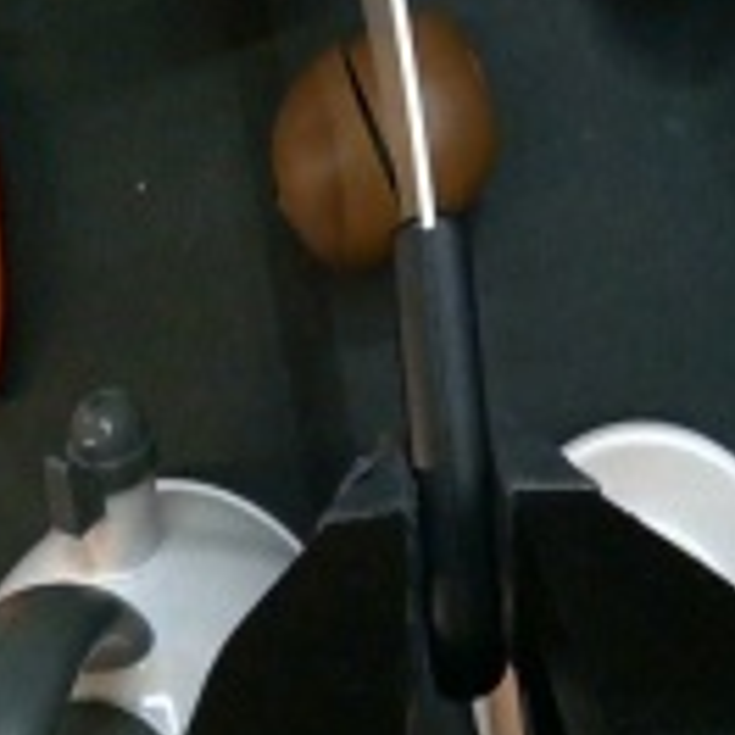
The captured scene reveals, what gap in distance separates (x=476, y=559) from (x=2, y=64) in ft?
0.811

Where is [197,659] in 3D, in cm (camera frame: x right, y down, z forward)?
(-4.2, 5.5, 21.9)

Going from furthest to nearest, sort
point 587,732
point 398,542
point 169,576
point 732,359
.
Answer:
point 732,359, point 169,576, point 398,542, point 587,732

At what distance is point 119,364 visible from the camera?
0.976 feet

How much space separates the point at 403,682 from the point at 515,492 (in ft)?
0.139

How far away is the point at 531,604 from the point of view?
10.7 cm

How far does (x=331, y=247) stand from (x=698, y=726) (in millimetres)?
214

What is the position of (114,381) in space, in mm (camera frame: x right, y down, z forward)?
(-84, 4, 297)

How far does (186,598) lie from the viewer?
227 mm

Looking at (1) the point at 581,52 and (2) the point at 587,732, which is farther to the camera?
(1) the point at 581,52

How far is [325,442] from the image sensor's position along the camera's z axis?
0.288 meters

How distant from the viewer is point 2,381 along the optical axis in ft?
0.991

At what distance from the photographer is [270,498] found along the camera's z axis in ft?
0.951

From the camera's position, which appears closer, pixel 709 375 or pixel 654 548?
pixel 654 548

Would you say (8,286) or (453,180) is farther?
(8,286)

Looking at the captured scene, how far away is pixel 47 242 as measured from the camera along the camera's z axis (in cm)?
30.2

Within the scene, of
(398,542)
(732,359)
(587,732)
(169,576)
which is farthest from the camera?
(732,359)

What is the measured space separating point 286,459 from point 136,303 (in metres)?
0.064

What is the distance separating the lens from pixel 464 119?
0.251m

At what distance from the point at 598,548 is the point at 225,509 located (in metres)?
0.178

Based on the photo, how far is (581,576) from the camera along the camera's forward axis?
98 millimetres

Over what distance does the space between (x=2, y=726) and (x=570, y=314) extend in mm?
185

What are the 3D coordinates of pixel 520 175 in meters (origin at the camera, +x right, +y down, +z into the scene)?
(0.049, -0.046, 0.282)
